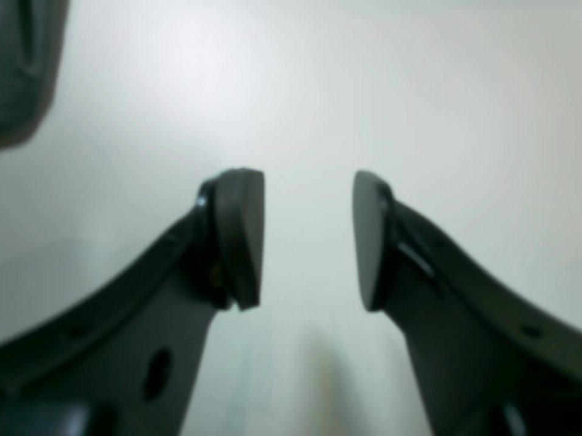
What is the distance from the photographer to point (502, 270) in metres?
0.181

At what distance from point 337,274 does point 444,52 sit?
0.500ft

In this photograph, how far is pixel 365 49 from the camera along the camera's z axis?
20.0 cm

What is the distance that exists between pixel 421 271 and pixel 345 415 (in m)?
0.131

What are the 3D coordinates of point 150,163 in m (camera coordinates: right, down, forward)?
(-0.076, -0.029, 0.184)

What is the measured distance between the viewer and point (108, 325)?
0.189 feet

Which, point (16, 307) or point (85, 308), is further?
point (16, 307)

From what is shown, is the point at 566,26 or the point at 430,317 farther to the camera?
the point at 566,26

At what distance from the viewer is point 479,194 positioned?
0.188 metres

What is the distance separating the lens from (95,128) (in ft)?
0.612

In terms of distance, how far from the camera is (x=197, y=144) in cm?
18.7

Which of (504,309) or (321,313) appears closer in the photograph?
(504,309)

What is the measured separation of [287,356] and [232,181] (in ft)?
0.384

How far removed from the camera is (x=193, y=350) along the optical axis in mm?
88

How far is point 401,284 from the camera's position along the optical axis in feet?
0.276

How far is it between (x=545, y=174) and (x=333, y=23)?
157 mm

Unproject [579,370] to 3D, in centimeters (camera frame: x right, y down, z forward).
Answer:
(3.9, 2.0, 4.2)

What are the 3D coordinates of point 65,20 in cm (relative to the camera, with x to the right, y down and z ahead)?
(-13.0, -11.4, 19.7)

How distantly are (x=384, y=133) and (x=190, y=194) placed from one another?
11.5 centimetres

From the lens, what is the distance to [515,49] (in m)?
0.203

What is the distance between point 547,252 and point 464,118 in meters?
0.092
